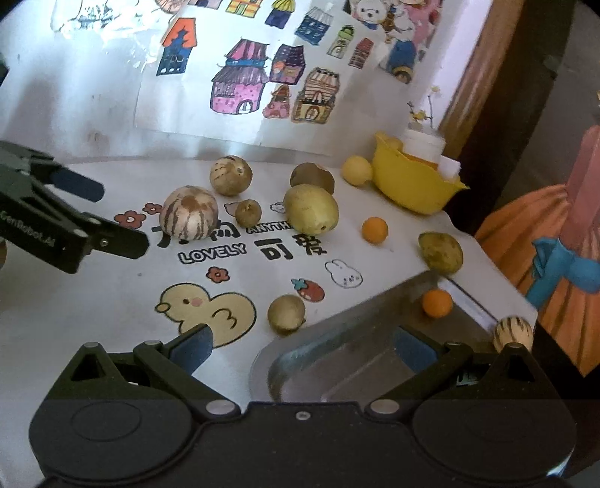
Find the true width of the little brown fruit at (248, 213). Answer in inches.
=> 1.1 inches wide.
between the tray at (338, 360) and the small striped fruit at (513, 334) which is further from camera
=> The small striped fruit sits farther back.
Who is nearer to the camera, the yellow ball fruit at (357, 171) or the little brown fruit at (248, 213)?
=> The little brown fruit, I think.
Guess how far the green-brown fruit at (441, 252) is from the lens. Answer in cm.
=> About 34.0 centimetres from the camera.
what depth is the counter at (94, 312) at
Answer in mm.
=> Around 147 millimetres.
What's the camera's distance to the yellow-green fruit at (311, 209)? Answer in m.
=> Depth: 0.282 metres.
